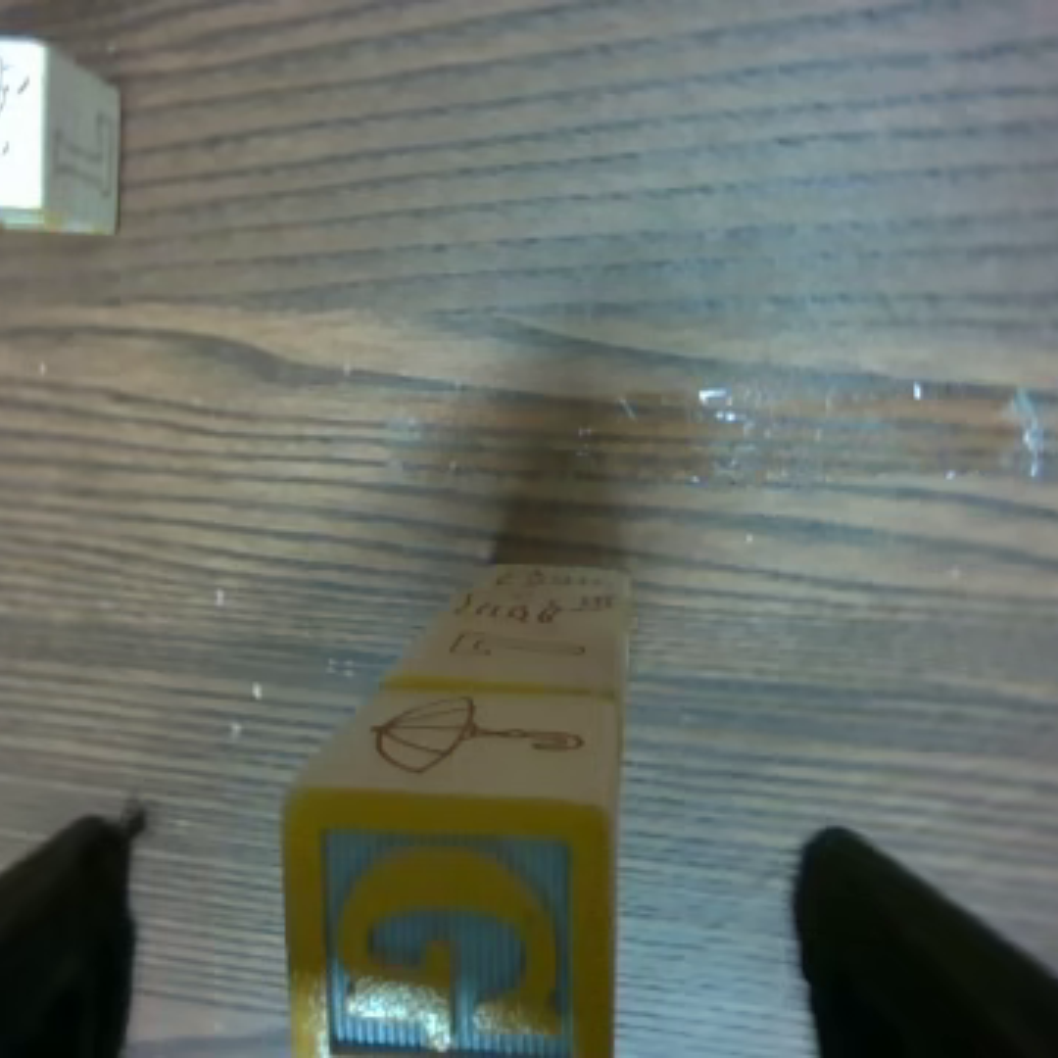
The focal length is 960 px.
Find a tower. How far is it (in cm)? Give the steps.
Location: (451, 824)
Edges: (287, 802), (616, 819)
Size in pixels = √((616 - 287)² + (819 - 802)²) = 329 px
Actual size ≈ 2.8 cm
Depth = focal length × actual size / size in pixels = 960 × 2.8 / 329 = 8.2 cm
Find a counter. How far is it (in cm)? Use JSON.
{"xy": [938, 265], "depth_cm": 18.5}
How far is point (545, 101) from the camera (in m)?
0.19
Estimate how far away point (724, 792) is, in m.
0.20
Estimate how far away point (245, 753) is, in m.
0.22
